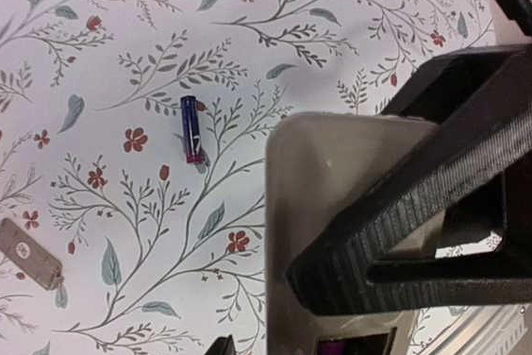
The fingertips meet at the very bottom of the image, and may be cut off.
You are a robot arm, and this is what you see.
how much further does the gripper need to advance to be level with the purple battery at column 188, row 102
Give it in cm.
That'd be 13.5 cm.
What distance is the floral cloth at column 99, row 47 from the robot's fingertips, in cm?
Something like 21.6 cm.
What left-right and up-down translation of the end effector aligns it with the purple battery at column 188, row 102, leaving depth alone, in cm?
The offset is 6.5 cm to the left and 5.4 cm up.
